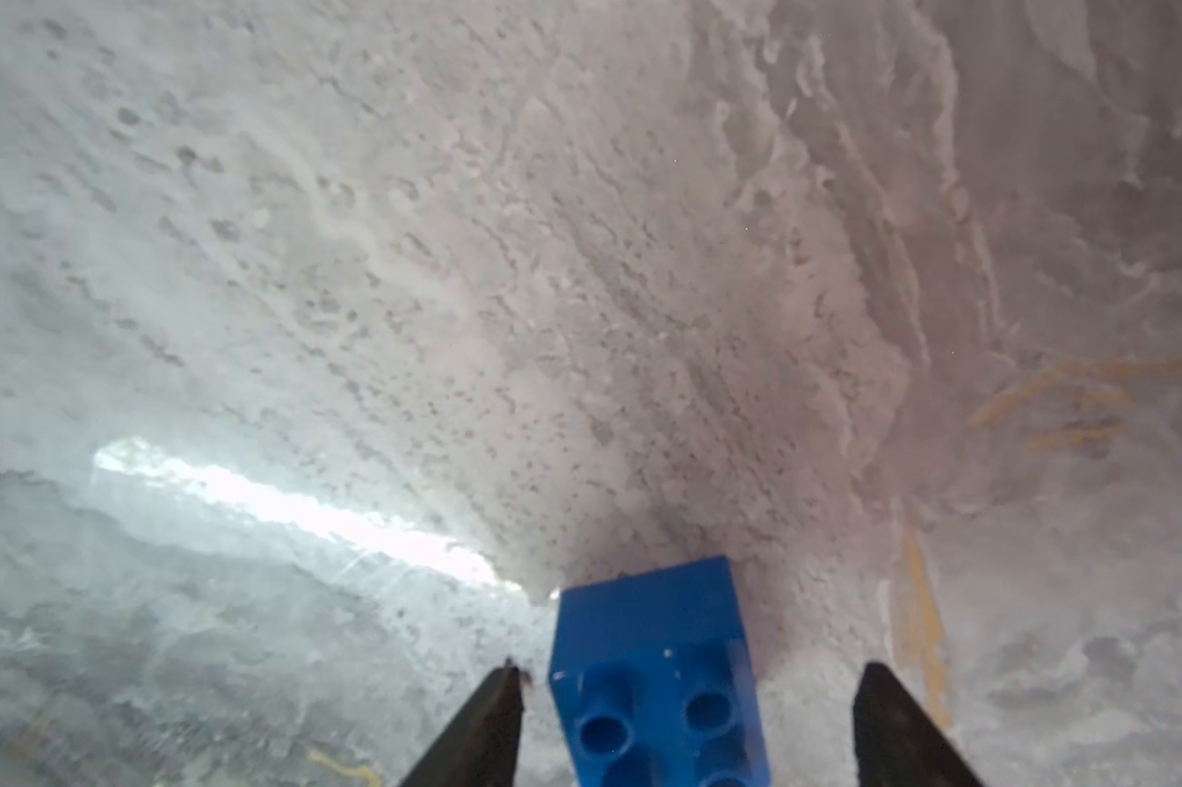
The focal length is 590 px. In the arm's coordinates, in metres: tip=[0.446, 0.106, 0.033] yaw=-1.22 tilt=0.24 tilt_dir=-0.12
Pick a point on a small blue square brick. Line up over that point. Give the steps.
Small blue square brick: at (653, 684)
Where the gripper would land: (683, 701)
Error right in the image ≈ -0.006 m
Error up in the image ≈ 0.004 m
Image right, in the arm's axes = (cos(yaw), sin(yaw)) = (cos(-1.22), sin(-1.22)) = (0.344, -0.939)
Image up, in the arm's axes = (-sin(yaw), cos(yaw)) = (0.939, 0.344)
Move = error right × image right + error up × image up = -0.006 × (0.344, -0.939) + 0.004 × (0.939, 0.344) = (0.002, 0.007) m
New position = tip + move = (0.446, 0.106) + (0.002, 0.007) = (0.448, 0.113) m
Length of the move = √(0.002² + 0.007²) = 0.007 m
Lined up before moving (within 0.02 m)? 0.007 < 0.02, so yes
